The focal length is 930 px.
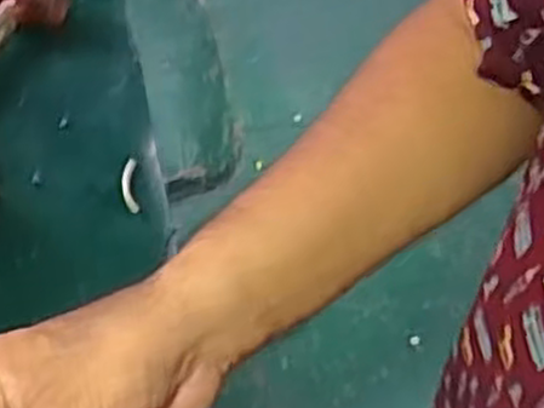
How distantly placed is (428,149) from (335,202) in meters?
0.059

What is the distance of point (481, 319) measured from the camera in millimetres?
355

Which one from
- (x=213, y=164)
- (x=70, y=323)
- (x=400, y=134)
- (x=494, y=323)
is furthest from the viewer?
(x=213, y=164)

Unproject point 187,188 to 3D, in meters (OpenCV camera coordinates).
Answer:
(-0.168, -0.031, 1.821)

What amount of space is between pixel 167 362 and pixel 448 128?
0.177 m

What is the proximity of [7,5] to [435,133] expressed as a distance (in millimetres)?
685

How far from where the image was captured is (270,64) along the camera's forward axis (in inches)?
85.45

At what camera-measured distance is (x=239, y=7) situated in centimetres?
224.8

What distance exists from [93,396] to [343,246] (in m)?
0.134

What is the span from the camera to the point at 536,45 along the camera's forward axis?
0.436m

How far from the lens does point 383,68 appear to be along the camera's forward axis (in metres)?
0.454

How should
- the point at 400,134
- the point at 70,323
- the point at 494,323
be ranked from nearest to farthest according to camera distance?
1. the point at 494,323
2. the point at 70,323
3. the point at 400,134

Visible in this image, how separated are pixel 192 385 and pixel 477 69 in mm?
199

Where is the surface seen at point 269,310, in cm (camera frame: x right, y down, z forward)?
(-0.1, 4.7, 41.1)

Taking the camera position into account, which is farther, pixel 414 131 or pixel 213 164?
pixel 213 164

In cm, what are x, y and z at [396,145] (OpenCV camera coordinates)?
(5.7, -2.7, 43.7)

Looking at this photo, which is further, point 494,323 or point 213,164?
point 213,164

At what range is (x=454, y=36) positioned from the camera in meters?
0.451

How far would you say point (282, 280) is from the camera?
0.410 meters

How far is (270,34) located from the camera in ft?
7.363

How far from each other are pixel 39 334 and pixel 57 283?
0.494 metres

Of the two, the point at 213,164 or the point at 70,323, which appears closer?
the point at 70,323

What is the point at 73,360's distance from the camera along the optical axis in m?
0.366
